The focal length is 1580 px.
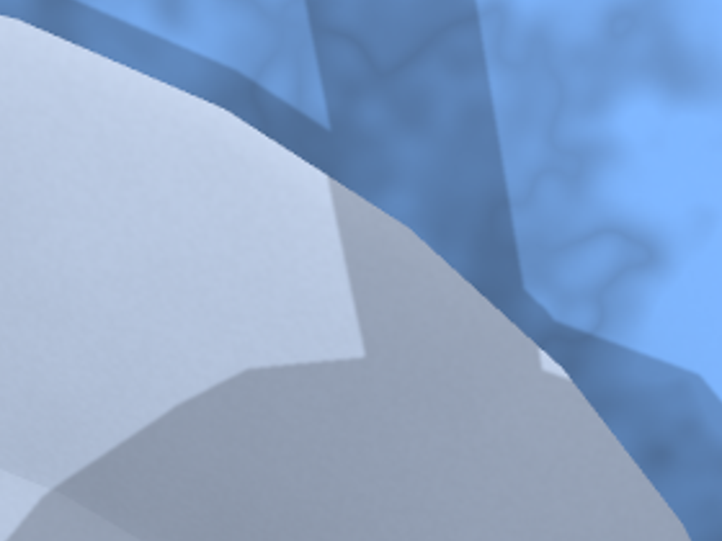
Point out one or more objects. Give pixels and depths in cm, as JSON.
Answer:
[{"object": "plate", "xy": [76, 521], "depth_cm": 15.5}]

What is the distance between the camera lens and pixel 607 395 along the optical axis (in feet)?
0.484

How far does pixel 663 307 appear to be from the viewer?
0.475 feet

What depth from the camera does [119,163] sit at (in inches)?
5.34

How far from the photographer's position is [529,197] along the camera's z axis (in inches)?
5.68

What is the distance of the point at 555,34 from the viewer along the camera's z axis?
0.141 metres

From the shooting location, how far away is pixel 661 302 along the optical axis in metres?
0.145
